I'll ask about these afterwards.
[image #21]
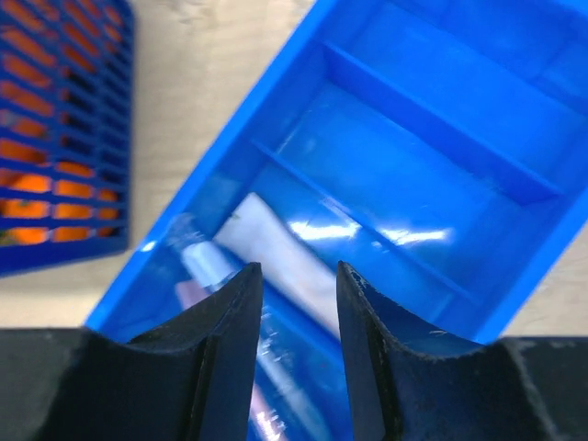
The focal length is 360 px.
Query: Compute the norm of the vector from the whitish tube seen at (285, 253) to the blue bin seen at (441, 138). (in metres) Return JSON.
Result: {"estimate_m": 0.14}
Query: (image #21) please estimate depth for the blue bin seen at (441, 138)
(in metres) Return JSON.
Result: {"estimate_m": 0.25}
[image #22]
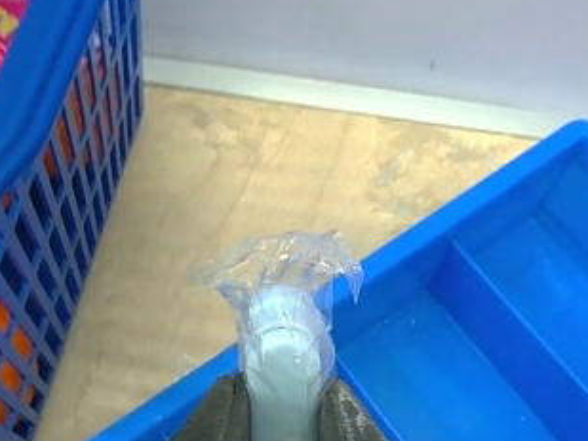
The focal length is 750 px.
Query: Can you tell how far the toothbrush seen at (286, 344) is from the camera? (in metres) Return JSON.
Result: {"estimate_m": 0.13}
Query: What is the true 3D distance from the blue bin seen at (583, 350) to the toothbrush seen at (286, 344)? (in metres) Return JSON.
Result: {"estimate_m": 0.31}
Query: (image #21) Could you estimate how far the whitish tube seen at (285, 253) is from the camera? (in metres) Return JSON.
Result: {"estimate_m": 0.28}
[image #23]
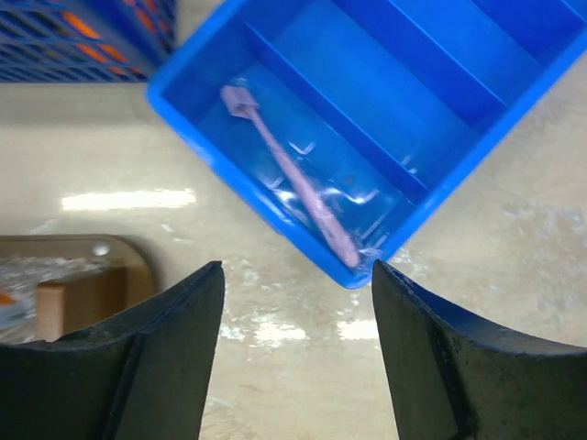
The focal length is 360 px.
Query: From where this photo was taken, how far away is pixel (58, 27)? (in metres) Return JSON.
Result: {"estimate_m": 0.22}
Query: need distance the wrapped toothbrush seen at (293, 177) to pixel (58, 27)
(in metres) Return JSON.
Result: {"estimate_m": 0.17}
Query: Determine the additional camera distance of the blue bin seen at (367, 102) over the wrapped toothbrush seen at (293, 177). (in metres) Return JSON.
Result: {"estimate_m": 0.04}
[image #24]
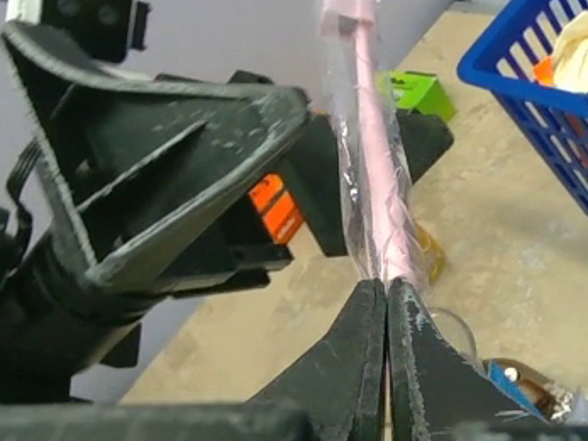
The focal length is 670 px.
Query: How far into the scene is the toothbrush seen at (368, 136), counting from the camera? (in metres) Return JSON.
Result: {"estimate_m": 0.18}
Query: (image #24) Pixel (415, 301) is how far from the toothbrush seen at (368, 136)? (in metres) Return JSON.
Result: {"estimate_m": 0.06}
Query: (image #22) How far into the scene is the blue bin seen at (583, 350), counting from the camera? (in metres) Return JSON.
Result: {"estimate_m": 0.39}
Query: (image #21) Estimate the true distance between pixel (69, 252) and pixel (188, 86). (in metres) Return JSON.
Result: {"estimate_m": 0.17}
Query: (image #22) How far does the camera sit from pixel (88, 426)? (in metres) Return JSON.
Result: {"estimate_m": 0.37}
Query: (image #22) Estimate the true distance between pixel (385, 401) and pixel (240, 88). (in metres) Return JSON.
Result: {"estimate_m": 0.23}
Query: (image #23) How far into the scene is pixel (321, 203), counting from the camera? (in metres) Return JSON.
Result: {"estimate_m": 0.25}
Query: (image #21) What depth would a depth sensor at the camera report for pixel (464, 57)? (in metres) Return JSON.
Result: {"estimate_m": 0.28}
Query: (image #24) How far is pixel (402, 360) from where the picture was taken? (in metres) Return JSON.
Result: {"estimate_m": 0.10}
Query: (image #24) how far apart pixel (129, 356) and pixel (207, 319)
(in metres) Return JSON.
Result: {"estimate_m": 0.45}
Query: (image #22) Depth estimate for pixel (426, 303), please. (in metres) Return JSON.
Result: {"estimate_m": 0.41}
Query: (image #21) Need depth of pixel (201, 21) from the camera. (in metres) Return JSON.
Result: {"estimate_m": 0.32}
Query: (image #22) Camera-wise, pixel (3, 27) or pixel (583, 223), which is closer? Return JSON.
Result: {"estimate": "pixel (3, 27)"}
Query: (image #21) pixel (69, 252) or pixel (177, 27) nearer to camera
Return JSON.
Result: {"estimate": "pixel (69, 252)"}
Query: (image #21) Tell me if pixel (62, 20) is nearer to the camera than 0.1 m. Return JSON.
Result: {"estimate": false}
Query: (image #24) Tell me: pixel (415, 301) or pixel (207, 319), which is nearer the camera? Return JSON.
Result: {"estimate": "pixel (415, 301)"}
